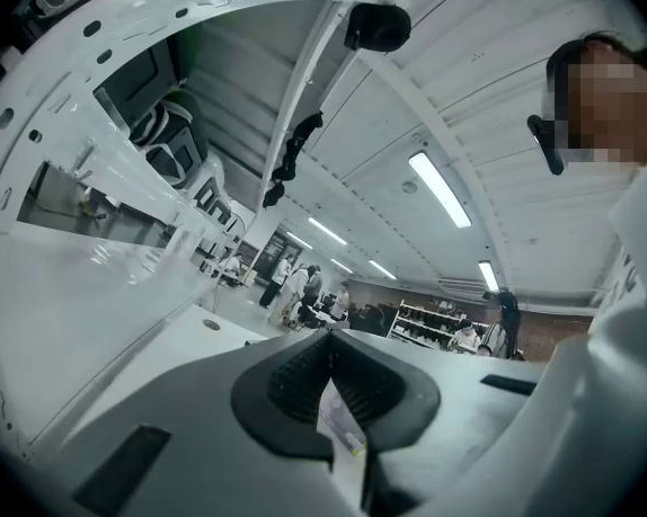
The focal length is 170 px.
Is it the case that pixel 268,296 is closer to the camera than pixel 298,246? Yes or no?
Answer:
Yes
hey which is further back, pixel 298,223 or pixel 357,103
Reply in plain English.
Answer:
Measured from the camera, the farther of pixel 298,223 and pixel 357,103 is pixel 298,223.
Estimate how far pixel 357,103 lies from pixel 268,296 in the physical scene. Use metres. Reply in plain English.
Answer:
As the crow flies, pixel 268,296 to pixel 357,103 is 4.14m.
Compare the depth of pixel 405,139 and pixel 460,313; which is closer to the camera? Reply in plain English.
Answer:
Depth-wise, of pixel 405,139 and pixel 460,313, the nearer is pixel 405,139.
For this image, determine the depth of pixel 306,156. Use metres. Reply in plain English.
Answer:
The distance between the camera and pixel 306,156 comes out to 2.59m.
